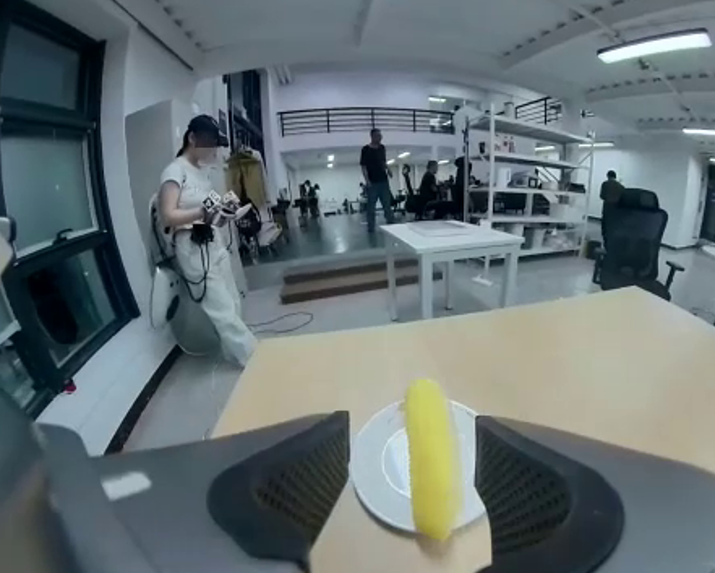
Tell me if the surface at x=346, y=286 is nearer to the camera than 600 cm. Yes or no?
yes

Point to the plate.
x=378, y=473

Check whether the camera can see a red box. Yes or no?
no

